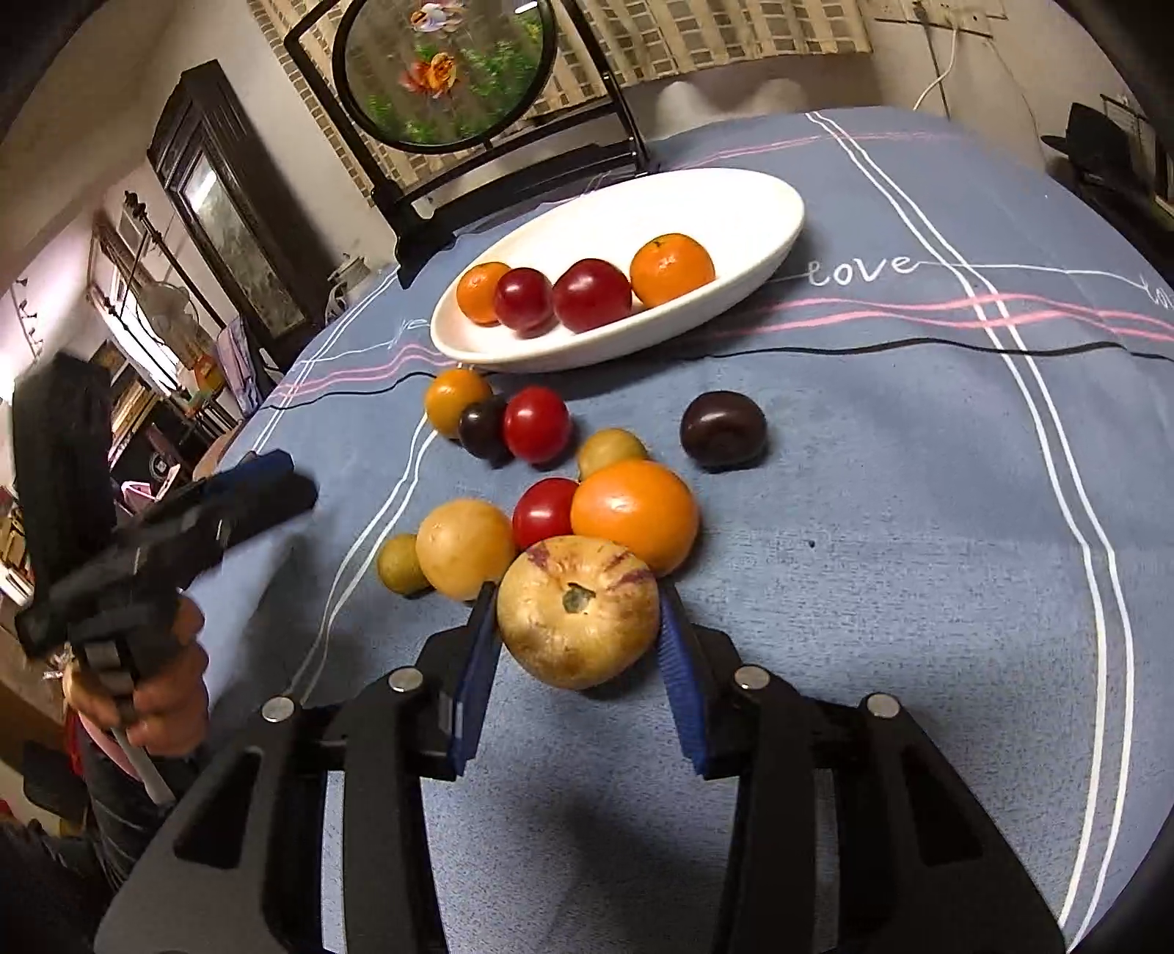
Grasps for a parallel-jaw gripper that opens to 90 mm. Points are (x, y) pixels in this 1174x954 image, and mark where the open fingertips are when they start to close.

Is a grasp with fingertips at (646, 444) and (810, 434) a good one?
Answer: No

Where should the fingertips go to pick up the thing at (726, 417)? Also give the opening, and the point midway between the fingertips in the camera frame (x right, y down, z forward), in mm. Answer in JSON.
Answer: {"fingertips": [[663, 440], [792, 433]], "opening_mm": 49, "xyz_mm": [52, -16, 157]}

